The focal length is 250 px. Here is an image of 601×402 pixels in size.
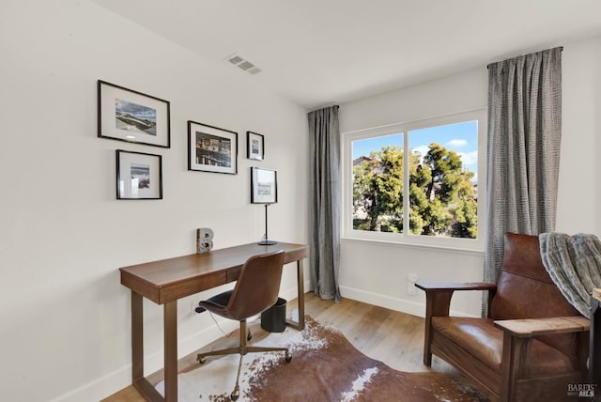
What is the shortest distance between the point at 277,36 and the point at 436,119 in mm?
1811

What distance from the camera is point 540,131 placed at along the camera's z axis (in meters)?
2.04

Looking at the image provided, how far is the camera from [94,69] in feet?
5.22

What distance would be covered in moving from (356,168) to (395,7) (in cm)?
186

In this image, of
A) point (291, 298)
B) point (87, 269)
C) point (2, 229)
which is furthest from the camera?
point (291, 298)

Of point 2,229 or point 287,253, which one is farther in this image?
point 287,253

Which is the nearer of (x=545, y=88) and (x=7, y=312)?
(x=7, y=312)

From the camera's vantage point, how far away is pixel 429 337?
6.18 feet

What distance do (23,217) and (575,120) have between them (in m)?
3.74

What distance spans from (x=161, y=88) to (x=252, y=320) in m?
2.25

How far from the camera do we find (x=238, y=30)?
183cm

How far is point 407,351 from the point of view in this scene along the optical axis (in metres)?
2.09

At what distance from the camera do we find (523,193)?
6.71ft

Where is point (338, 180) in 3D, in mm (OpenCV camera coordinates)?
(474, -252, 3160)

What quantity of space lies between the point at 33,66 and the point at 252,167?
5.34ft

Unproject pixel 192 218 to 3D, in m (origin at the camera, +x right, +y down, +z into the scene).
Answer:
(-0.91, 0.15, 2.14)

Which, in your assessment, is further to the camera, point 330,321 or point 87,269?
point 330,321

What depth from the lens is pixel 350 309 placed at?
290cm

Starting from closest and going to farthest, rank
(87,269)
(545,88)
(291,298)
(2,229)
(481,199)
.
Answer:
1. (2,229)
2. (87,269)
3. (545,88)
4. (481,199)
5. (291,298)

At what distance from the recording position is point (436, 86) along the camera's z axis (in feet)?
8.50

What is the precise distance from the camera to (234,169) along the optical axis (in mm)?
2459

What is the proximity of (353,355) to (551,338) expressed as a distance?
1.26m

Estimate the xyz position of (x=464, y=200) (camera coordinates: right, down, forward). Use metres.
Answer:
(1.64, 0.00, 2.53)
